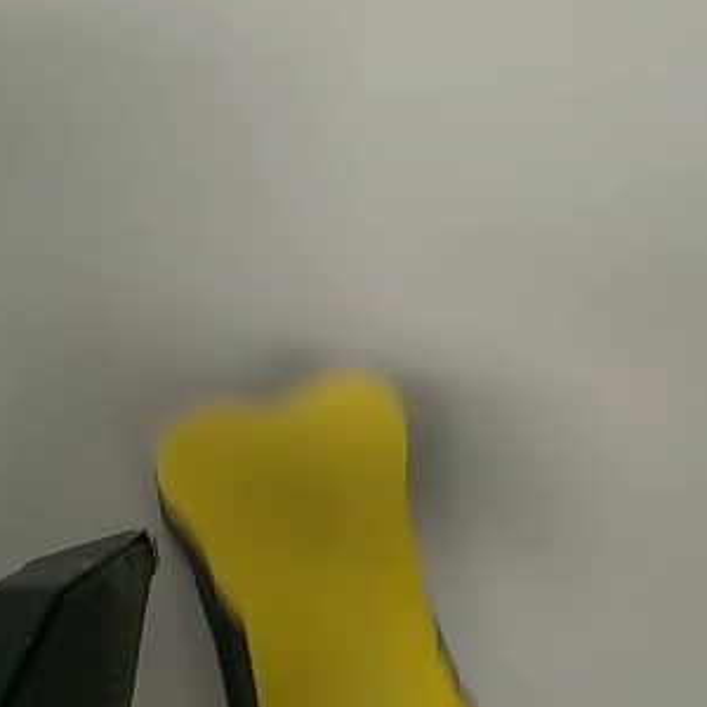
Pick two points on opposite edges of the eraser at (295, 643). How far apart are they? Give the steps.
Real span ≈ 3.4 cm
Endpoints: (222, 664), (429, 606)
Apparent span = √((429 − 222)² + (664 − 606)²) = 215 px
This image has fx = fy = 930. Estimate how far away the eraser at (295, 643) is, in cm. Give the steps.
Distance from the camera = focal length × real span ÷ apparent span = 930 × 3.4 ÷ 215 = 14.7 cm
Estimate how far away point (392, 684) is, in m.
0.145
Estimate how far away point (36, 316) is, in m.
0.144
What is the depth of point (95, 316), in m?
0.146
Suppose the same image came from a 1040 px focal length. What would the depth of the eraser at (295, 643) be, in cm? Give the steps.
Distance from the camera = focal length × real span ÷ apparent span = 1040 × 3.4 ÷ 215 = 16.4 cm
